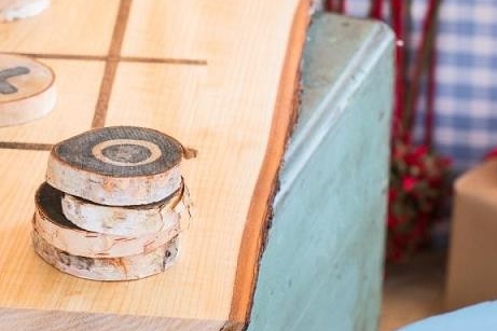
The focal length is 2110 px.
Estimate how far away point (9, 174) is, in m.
1.063
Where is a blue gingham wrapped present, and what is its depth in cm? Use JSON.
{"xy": [464, 29], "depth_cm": 175.3}
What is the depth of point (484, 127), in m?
1.797
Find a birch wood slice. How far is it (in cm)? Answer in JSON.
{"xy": [108, 262], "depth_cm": 98.3}
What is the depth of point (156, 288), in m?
0.983
